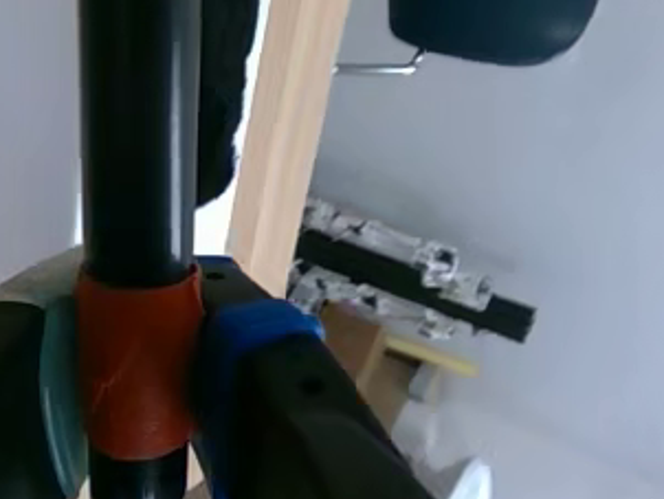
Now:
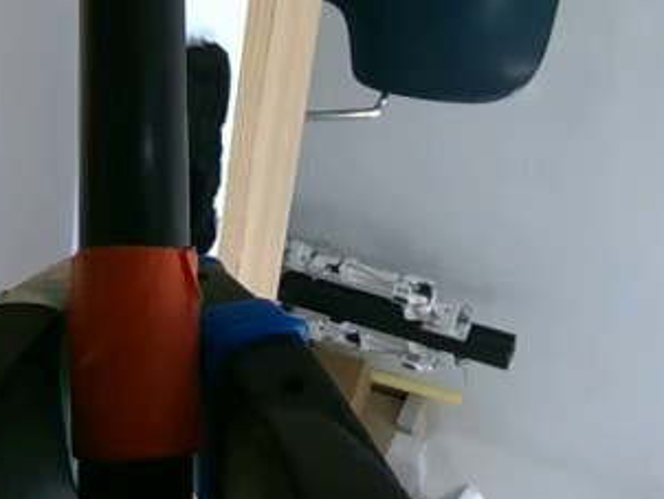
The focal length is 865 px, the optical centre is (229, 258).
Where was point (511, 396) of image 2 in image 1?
[526, 369]
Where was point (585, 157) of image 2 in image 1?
[622, 131]
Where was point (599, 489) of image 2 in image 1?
[606, 469]
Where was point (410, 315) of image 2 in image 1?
[429, 282]
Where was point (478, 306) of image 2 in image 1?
[499, 276]
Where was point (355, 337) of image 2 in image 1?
[372, 300]
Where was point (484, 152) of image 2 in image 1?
[518, 121]
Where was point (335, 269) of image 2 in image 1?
[356, 230]
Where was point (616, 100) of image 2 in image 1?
[660, 74]
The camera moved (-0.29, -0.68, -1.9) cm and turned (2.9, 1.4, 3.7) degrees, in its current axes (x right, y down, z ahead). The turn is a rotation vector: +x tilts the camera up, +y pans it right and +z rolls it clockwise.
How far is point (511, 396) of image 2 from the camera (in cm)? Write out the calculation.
Same point in image 1: (526, 369)
Lens distortion: small
Without the rotation = (526, 369) rotated by (-2.9, -1.4, -3.7) degrees = (513, 394)
Shift in x = 513 - 511 = 2 px, too small to triangulate
Depth by eye: about 233.1 cm
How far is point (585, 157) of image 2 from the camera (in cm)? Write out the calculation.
Same point in image 1: (622, 131)
Lens distortion: small
Without the rotation = (622, 131) rotated by (-2.9, -1.4, -3.7) degrees = (587, 153)
Shift in y = 153 - 157 = -4 px, too small to triangulate
Depth by eye: about 162.7 cm
